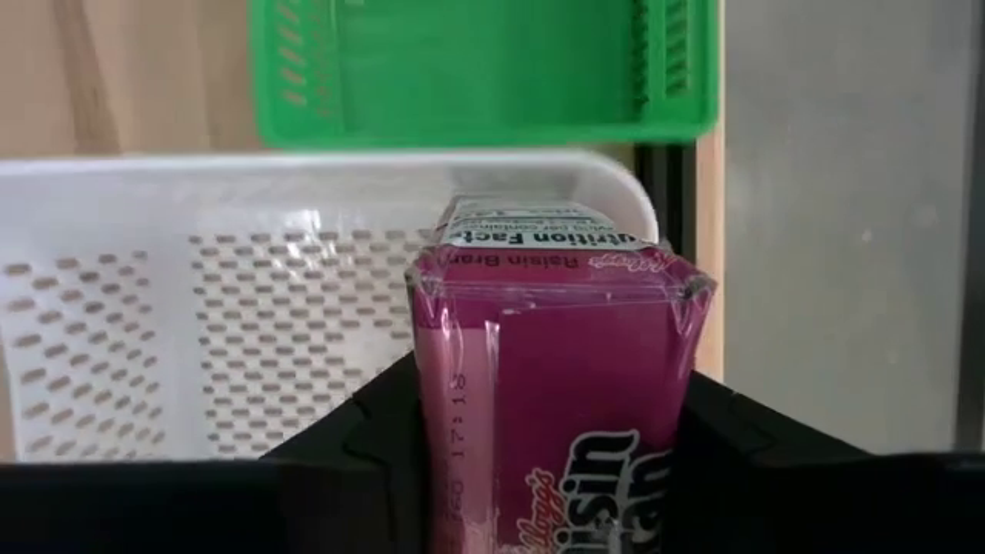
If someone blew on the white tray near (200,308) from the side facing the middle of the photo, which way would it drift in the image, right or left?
Left.
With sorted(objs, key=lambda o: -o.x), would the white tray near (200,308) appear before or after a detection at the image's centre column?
After.
